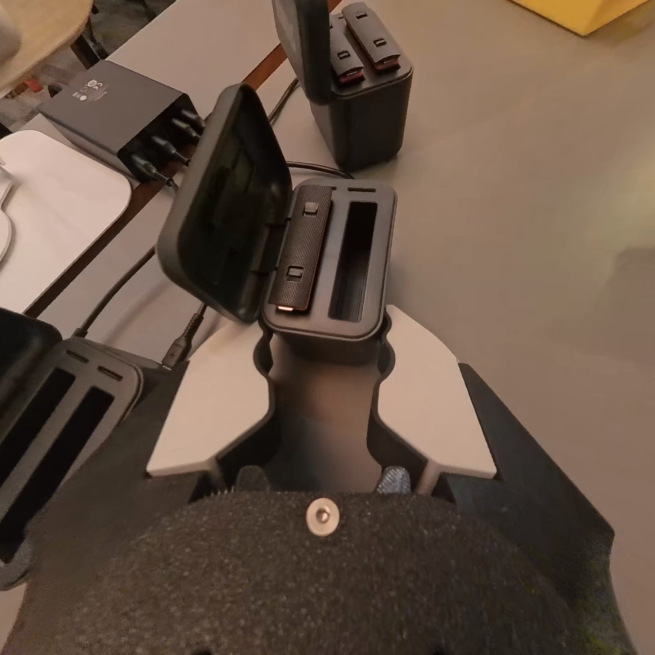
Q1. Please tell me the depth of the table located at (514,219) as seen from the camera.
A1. The distance between the lens and the table located at (514,219) is 0.164 meters.

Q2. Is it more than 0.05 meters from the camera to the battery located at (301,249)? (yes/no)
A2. yes

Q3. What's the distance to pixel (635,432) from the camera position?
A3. From where the picture was taken, pixel (635,432) is about 0.122 meters away.

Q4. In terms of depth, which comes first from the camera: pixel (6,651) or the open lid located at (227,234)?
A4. Looking at pixel (6,651) and the open lid located at (227,234), what sits nearer the lens is pixel (6,651).

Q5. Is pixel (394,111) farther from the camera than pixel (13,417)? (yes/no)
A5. yes

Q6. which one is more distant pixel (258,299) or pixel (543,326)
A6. Ranking pixel (258,299) and pixel (543,326) by depth, the farther comes out as pixel (543,326).

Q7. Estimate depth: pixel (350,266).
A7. Measured from the camera, pixel (350,266) is 0.121 meters away.

